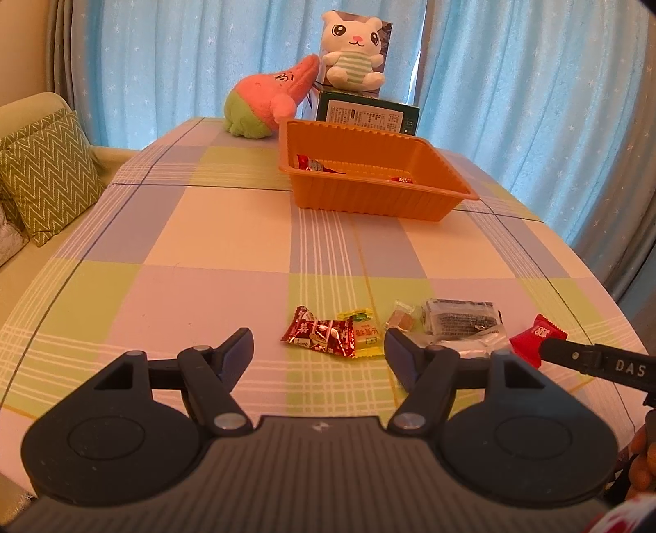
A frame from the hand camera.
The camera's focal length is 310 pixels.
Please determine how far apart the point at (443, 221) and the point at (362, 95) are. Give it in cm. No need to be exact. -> 29 centimeters.
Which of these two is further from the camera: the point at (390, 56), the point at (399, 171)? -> The point at (390, 56).
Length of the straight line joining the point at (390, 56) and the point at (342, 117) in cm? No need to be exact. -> 35 centimeters.
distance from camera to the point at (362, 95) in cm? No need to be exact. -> 52 centimeters.
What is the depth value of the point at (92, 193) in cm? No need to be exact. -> 86 centimeters.
